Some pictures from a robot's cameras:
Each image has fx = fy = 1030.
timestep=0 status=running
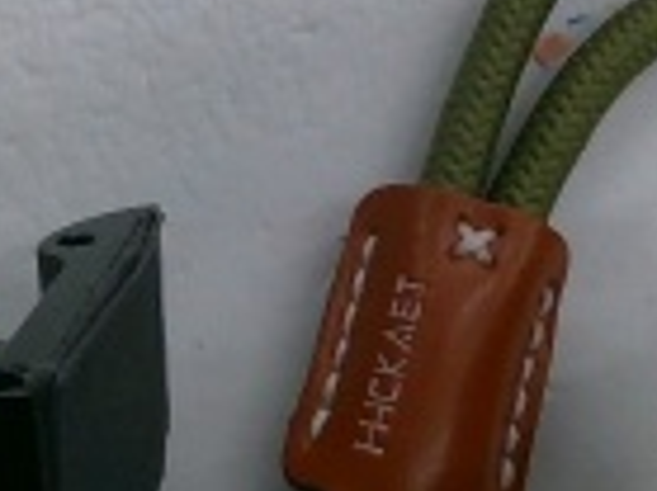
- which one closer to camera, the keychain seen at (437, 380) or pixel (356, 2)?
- The keychain seen at (437, 380) is the nearer one.
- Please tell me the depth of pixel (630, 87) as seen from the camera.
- Around 126 millimetres.
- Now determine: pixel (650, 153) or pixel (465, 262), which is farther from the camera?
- Pixel (650, 153) lies farther out.
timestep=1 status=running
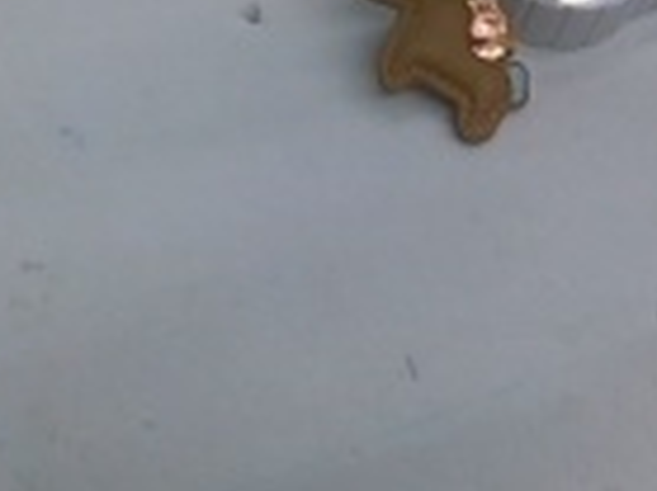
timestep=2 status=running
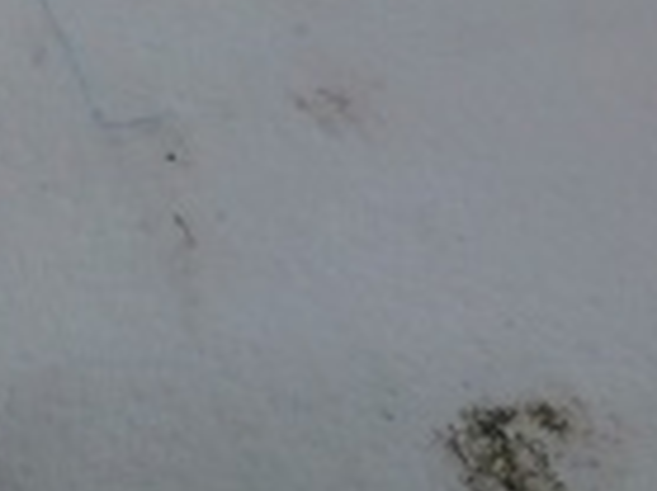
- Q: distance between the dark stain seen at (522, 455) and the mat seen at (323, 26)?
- Straight line: 95 millimetres.
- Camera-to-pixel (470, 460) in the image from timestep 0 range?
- Maybe 102 millimetres.
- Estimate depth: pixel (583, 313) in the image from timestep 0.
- Pixel (583, 313) in the image from timestep 0 sits about 119 millimetres away.
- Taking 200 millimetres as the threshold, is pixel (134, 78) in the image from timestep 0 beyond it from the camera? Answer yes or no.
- no
